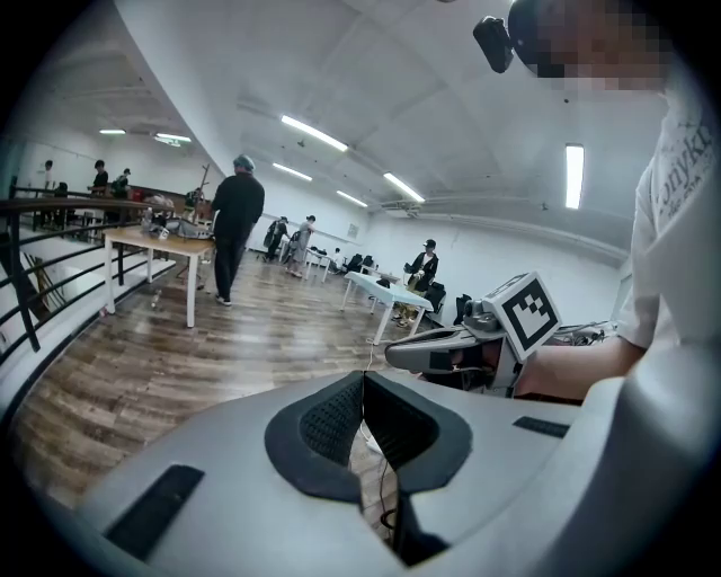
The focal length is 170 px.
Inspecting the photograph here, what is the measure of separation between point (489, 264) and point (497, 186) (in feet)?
6.230

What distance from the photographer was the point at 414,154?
10.827ft

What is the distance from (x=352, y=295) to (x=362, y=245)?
3.535 m

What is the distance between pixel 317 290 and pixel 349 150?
143.93 inches

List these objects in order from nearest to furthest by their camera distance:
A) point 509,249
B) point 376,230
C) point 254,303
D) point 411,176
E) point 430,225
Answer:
point 254,303 → point 509,249 → point 411,176 → point 430,225 → point 376,230

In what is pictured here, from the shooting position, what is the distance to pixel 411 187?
357.0 cm

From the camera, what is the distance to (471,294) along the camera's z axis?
3.679m

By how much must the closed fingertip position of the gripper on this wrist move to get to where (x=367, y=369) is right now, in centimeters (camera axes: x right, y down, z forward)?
(5.4, 81.9, 160.2)

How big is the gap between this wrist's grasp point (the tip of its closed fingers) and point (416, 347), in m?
0.090

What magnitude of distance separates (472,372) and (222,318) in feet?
7.219

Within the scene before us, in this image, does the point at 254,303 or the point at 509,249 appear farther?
the point at 509,249

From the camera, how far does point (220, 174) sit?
332.2 centimetres

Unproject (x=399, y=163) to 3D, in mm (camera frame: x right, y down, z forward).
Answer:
(978, -3239, 3845)

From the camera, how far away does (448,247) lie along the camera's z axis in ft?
14.436

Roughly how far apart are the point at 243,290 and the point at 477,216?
497.5 cm

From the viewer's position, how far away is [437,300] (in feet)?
13.629

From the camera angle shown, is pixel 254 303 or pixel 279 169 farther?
pixel 279 169

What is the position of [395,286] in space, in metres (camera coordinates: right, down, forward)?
(0.562, -0.010, 2.783)

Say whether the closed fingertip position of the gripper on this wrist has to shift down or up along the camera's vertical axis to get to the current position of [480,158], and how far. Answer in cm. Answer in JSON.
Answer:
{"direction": "up", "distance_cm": 267.6}

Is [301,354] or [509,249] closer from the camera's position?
[301,354]

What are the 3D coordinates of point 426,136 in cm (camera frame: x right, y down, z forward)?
(128.4, -300.9, 262.6)

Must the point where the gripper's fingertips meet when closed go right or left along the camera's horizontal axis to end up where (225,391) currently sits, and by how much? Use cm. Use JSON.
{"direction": "left", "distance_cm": 91.2}

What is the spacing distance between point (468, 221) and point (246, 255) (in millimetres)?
6664

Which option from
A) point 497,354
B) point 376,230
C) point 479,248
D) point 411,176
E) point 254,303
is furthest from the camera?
point 376,230

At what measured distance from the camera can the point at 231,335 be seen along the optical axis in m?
1.399

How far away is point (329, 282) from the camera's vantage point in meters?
5.328

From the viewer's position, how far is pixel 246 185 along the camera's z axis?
151.8 centimetres
